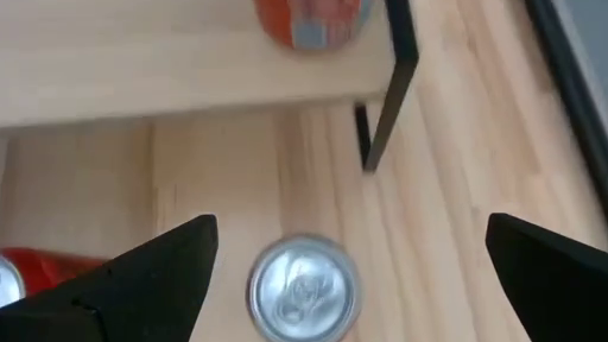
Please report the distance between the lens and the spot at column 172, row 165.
35.6 centimetres.
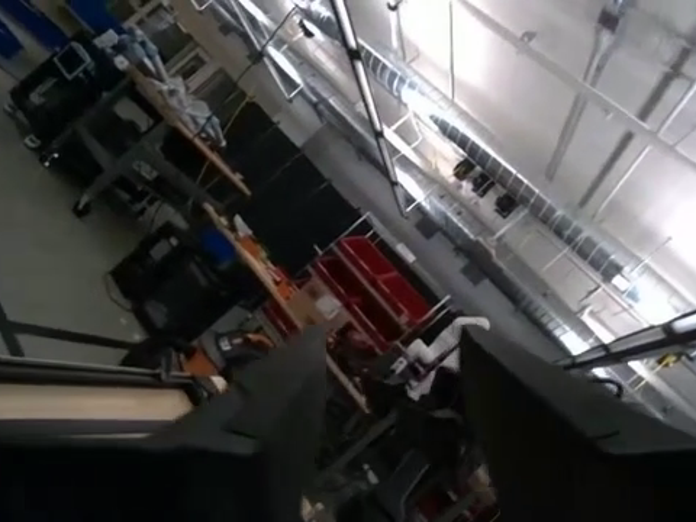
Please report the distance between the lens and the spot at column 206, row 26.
430.5 centimetres.
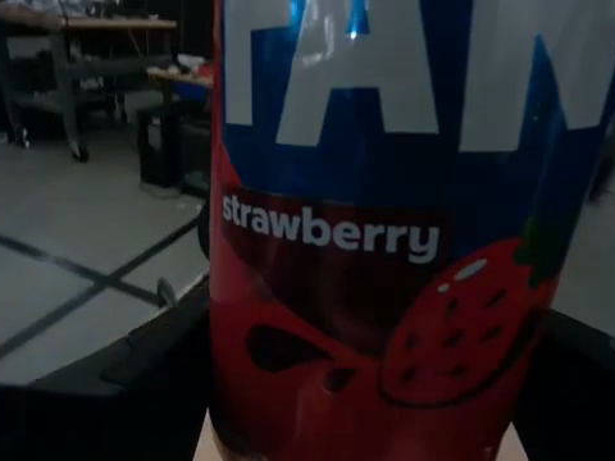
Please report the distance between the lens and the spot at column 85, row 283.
194.2 centimetres.
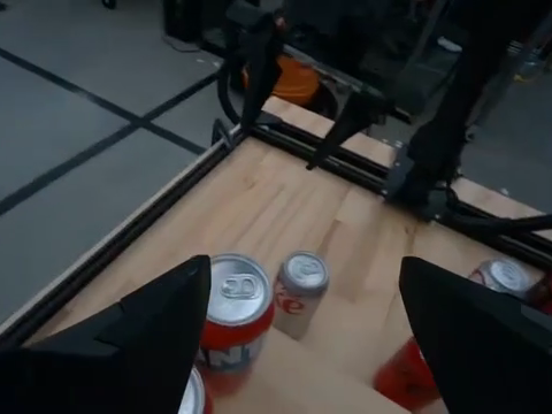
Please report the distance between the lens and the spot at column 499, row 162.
246.2 centimetres.
